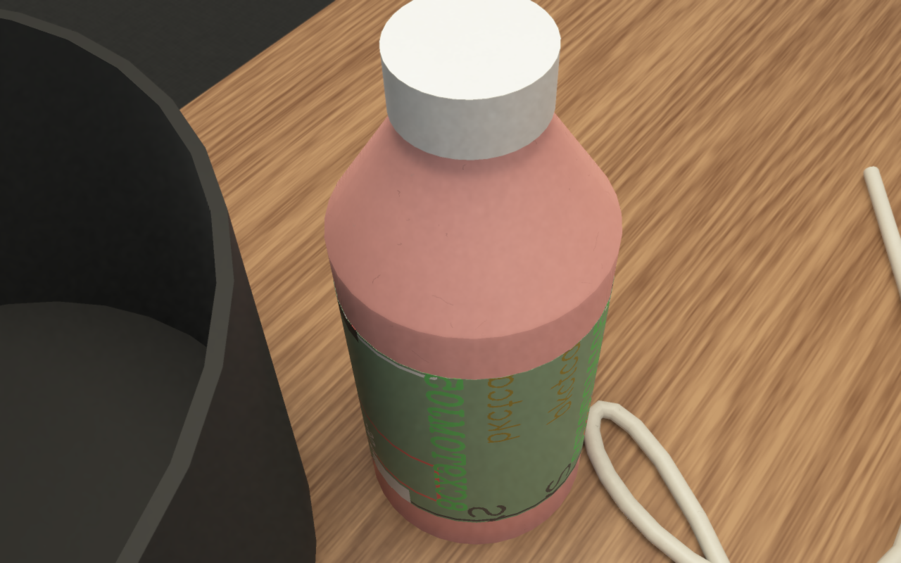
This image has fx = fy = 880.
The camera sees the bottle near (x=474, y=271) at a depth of 157 millimetres.
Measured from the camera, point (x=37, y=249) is 270 millimetres away.
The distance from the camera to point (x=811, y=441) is 256 millimetres.
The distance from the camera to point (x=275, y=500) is 182 millimetres.
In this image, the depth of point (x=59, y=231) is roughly 262 millimetres.
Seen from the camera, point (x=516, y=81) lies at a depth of 140 millimetres.
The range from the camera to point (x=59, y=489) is 249 millimetres.
